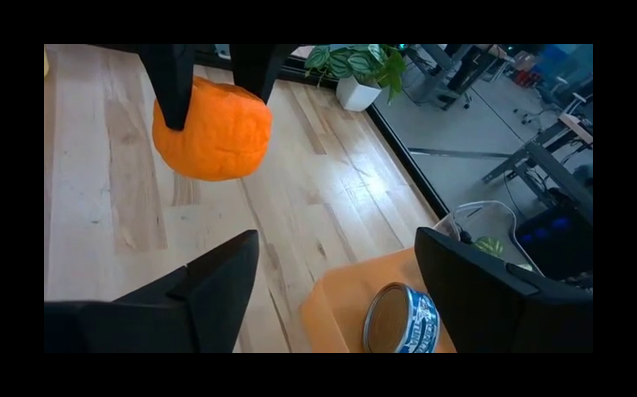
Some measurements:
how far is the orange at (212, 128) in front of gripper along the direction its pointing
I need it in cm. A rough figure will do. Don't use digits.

six centimetres

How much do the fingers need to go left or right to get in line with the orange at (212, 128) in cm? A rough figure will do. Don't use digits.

left by seven centimetres

